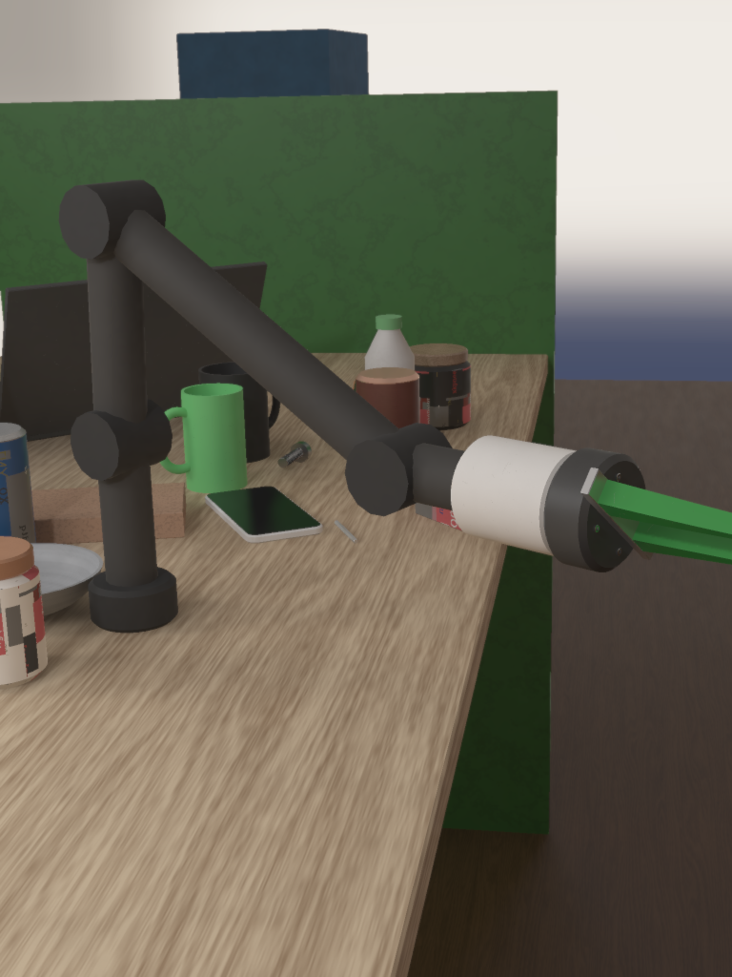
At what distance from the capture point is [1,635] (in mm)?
1023

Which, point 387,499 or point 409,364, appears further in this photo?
point 409,364

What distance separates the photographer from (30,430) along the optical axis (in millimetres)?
1745

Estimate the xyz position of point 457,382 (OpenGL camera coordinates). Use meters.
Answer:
(0.110, 0.129, -1.739)

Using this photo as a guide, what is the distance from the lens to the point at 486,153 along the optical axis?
7.007ft

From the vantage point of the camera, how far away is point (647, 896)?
224.2 centimetres

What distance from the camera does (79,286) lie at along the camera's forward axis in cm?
165.8

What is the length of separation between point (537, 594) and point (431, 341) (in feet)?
1.458

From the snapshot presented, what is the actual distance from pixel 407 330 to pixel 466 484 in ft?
4.359

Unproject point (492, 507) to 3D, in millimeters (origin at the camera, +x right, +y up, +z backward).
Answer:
(80, -12, -911)

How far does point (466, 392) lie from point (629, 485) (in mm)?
870

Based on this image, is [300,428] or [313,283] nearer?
[300,428]

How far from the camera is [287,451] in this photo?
1675 millimetres

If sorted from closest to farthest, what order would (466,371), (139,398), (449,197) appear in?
(139,398) → (466,371) → (449,197)

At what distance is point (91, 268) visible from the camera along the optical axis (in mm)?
1074

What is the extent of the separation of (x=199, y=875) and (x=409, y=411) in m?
0.758

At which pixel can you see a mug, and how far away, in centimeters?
(212, 438), 149.8 centimeters

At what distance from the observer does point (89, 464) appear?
1113 millimetres

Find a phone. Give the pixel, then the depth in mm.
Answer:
[263,514], 1409 mm
